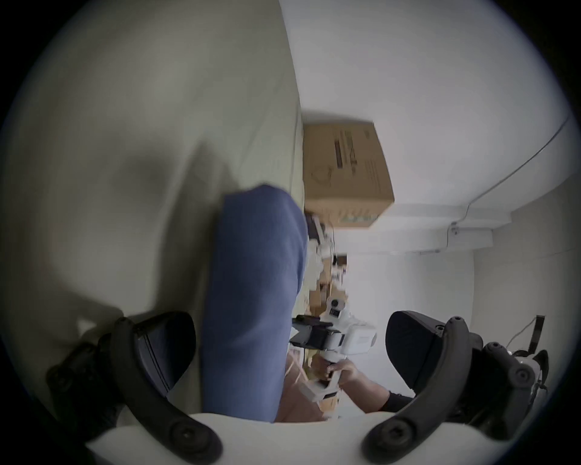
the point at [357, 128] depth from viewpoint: 37.1 inches.
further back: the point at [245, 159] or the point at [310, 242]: The point at [310, 242].
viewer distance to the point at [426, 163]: 48.0 inches.
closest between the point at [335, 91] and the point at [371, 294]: The point at [335, 91].
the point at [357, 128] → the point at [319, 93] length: 13.4 inches.
